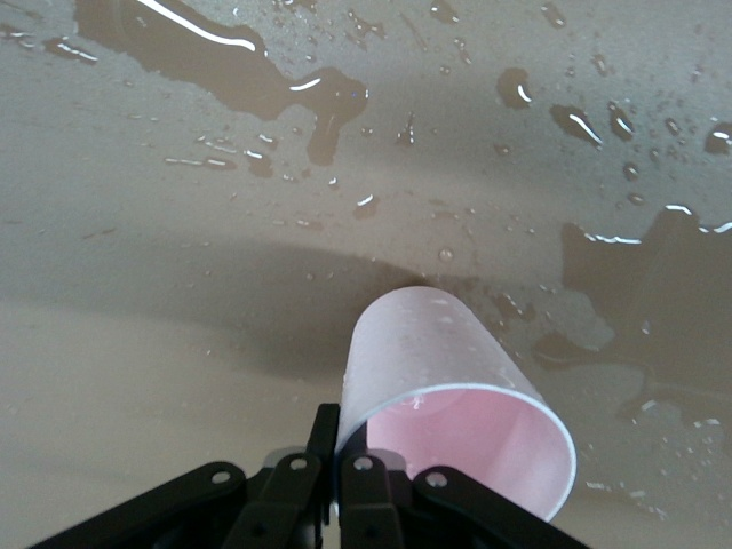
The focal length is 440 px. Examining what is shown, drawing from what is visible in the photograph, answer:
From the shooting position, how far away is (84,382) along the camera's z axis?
24.9cm

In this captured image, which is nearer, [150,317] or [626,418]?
[150,317]

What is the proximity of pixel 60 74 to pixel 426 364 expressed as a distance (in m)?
0.186

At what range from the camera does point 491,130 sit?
18.5 cm

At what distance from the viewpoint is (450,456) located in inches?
6.94

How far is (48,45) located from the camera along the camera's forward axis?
0.573 ft

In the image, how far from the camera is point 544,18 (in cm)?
16.7

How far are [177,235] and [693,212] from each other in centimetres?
23.7

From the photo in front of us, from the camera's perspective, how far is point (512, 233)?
20.4 centimetres

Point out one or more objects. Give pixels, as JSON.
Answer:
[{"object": "cup", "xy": [458, 388]}]

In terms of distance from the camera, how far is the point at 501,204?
0.199 meters

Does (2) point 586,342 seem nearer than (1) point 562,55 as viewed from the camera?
No

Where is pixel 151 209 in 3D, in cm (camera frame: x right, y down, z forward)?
(-10.1, -3.2, 20.4)

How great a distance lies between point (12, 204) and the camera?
204 mm

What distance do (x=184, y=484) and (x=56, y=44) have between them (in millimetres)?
177

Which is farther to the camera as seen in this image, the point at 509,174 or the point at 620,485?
the point at 620,485

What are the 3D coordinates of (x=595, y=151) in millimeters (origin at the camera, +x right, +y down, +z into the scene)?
(96, -54, 188)

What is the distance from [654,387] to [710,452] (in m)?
0.067
